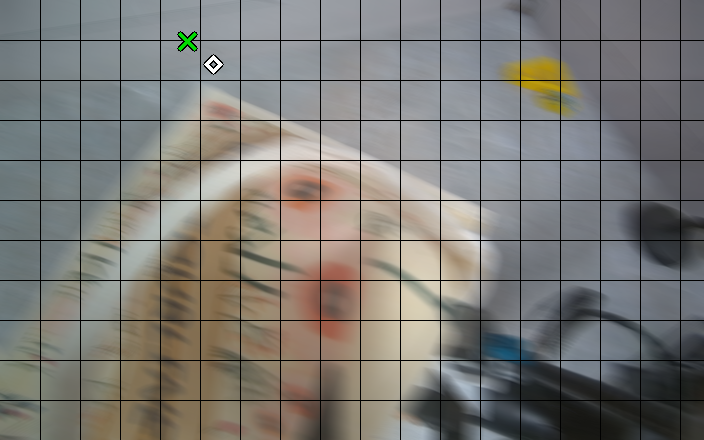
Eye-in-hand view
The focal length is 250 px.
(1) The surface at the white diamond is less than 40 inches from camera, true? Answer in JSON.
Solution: {"value": true}
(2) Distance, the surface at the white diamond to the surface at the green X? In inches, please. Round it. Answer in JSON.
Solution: {"value_in": 2}
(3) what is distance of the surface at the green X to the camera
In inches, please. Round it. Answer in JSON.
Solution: {"value_in": 17}
